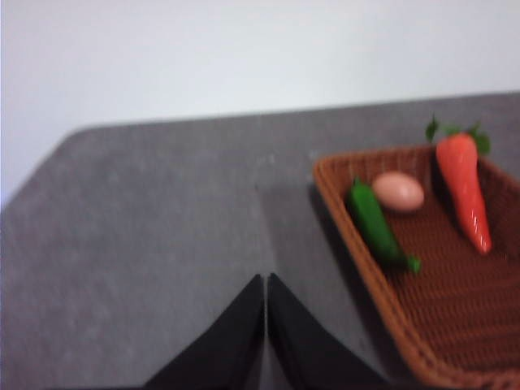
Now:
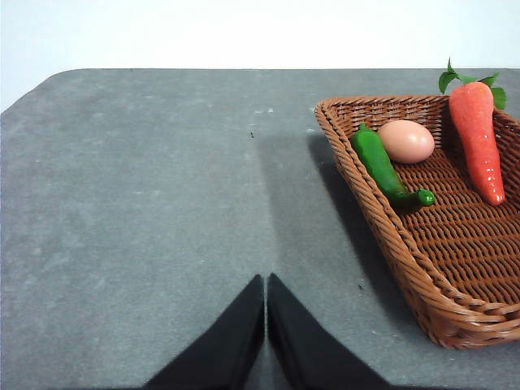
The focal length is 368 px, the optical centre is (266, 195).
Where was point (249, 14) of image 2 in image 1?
[247, 66]
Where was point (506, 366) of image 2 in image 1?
out of view
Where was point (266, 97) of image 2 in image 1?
[267, 145]
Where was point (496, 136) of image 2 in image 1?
[480, 186]
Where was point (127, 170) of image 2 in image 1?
[145, 234]
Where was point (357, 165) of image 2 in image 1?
[351, 229]
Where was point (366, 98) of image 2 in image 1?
[358, 155]
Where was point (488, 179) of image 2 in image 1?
[475, 228]
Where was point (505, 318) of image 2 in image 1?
[480, 387]
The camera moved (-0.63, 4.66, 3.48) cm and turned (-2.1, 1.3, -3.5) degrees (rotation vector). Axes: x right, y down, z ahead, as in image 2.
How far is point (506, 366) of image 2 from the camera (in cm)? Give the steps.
In image 1: out of view, so can't triangulate
Depth ~ 22.1 cm
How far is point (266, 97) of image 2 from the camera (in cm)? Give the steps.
In image 1: (267, 145)
Lens distortion: small
Corrected for the turn = (267, 145) rotated by (2.1, -1.3, 3.5) degrees = (262, 131)
Parallax in y = 131 - 97 = 34 px
Pixels from centre = 131 - 195 = -64 px
Depth = (focal length * move down - pixels from centre * move ahead) / parallax = (368 * 4.66 - (-64) * 3.48) / 34 = (1714.88 - (-222.72)) / 34 = 1937.6 / 34 = 57.0 cm
